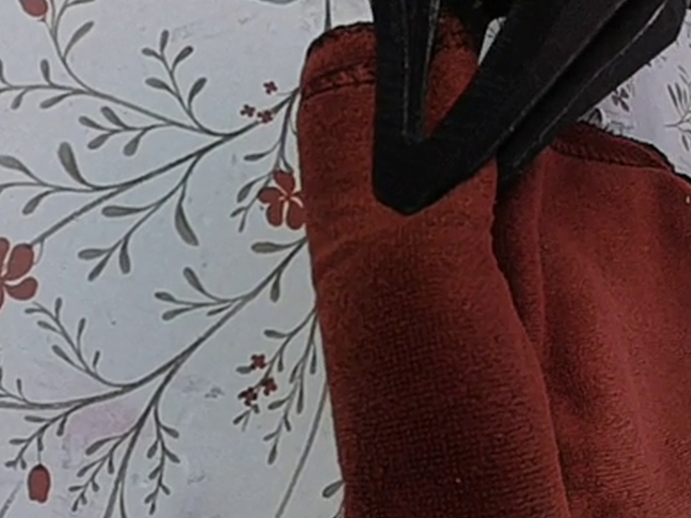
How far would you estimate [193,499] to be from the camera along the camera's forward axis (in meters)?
0.128

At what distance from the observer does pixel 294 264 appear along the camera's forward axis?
15.3 centimetres

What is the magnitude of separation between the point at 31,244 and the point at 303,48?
3.73 inches

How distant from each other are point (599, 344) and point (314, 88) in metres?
0.100

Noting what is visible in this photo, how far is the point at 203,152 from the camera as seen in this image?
151mm

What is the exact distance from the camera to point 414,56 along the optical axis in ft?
0.417

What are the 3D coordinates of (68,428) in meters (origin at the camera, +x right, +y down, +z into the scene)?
(-0.061, 0.037, 0.121)

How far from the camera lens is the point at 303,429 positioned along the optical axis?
0.142 metres

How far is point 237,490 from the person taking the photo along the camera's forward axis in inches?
5.19

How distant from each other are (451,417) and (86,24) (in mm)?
137

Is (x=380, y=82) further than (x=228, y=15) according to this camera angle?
No

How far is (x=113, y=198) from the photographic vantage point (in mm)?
139

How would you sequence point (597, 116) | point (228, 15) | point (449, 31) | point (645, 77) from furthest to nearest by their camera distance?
point (645, 77), point (597, 116), point (228, 15), point (449, 31)

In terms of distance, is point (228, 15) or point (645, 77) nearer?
point (228, 15)

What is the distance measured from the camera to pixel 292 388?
14.4 centimetres

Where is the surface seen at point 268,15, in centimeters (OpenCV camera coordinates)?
(-2.3, -7.3, 17.1)

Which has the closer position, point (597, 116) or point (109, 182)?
point (109, 182)

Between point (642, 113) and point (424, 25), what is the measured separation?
0.146m

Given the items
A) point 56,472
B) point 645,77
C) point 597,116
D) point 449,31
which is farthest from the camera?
point 645,77

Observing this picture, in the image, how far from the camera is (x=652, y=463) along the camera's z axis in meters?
0.151

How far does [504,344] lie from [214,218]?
0.253 ft

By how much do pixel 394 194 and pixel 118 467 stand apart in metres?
0.085

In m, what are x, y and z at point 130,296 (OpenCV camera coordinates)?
(-0.050, 0.008, 0.135)
